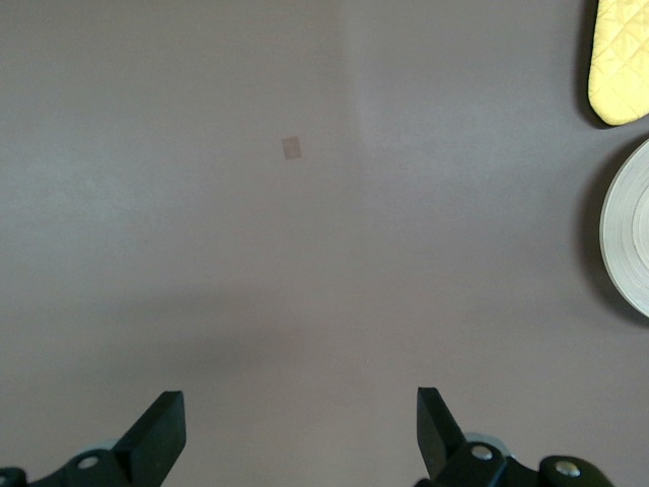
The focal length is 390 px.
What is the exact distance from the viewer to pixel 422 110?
55.6 cm

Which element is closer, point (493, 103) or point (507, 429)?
point (493, 103)

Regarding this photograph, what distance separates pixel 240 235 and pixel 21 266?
1.081 feet

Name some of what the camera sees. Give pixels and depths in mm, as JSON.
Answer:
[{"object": "mitt", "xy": [621, 56], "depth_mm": 519}]

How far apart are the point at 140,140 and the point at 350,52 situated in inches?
12.74

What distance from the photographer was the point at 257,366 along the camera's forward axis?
587 millimetres

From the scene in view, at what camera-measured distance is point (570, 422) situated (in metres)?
0.59

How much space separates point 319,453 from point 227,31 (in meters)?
0.63

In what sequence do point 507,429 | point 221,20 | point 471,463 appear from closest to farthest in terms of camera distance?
point 471,463 → point 221,20 → point 507,429

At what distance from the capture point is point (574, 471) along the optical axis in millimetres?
92

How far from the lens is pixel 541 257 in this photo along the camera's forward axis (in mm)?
574

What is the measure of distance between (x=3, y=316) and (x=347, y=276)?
51.6 cm

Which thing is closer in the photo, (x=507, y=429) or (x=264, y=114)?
(x=264, y=114)

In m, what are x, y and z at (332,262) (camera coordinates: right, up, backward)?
(0.006, -0.021, -0.573)

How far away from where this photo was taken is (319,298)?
0.58 m

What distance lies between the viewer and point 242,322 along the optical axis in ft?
1.90

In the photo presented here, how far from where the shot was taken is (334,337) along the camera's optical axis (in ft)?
1.91

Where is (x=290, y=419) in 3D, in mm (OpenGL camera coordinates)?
(-56, -260, -594)
